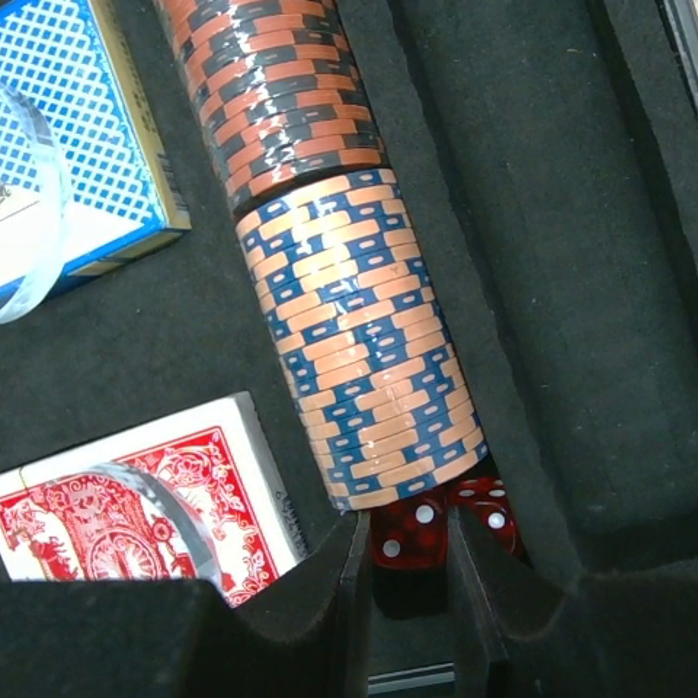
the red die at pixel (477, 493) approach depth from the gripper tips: 0.5 cm
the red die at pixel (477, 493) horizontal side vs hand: right
